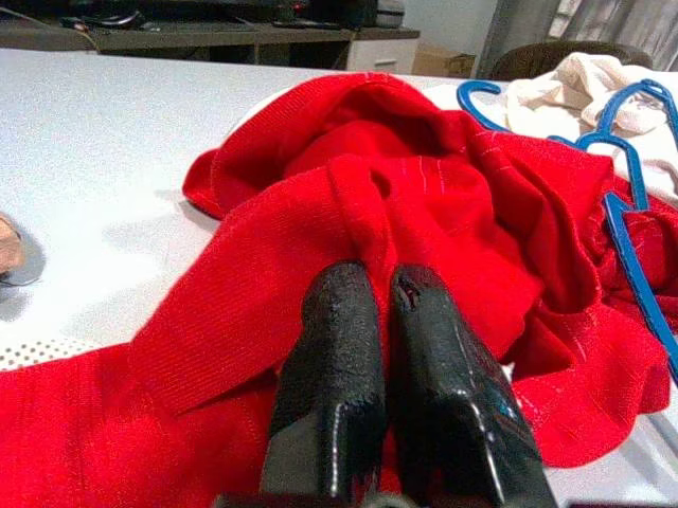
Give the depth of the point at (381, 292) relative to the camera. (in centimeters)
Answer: around 9.2 centimeters
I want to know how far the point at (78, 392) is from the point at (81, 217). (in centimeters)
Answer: around 14.0 centimeters
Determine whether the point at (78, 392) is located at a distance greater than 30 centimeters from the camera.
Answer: no
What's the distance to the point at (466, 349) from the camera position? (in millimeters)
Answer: around 67 millimeters
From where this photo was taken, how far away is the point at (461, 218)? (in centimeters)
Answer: around 12.4 centimeters
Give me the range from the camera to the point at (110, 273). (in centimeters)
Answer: around 19.9 centimeters
